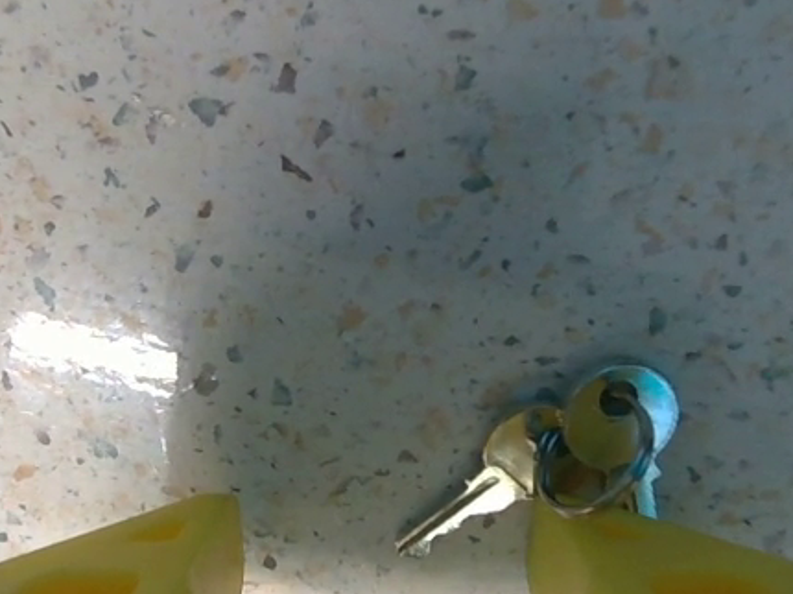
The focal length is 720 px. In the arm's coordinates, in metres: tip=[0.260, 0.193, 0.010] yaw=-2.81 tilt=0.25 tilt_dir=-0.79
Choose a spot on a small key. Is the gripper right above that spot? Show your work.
Small key: at (502, 484)
Where the gripper would land: (387, 520)
Error right in the picture ≈ 0.015 m
Error up in the picture ≈ 0.006 m
Picture right, in the arm's axes = (cos(yaw), sin(yaw)) = (cos(-2.81), sin(-2.81)) = (-0.946, -0.326)
Picture up, in the arm's axes = (-sin(yaw), cos(yaw)) = (0.326, -0.946)
Move = error right × picture right + error up × picture up = 0.015 × (-0.946, -0.326) + 0.006 × (0.326, -0.946) = (-0.012, -0.011) m
New position = tip + move = (0.260, 0.193) + (-0.012, -0.011) = (0.248, 0.182) m
Length of the move = √((-0.012)² + (-0.011)²) = 0.016 m
Lined up (within 0.02 m)? 0.016 < 0.02, so yes
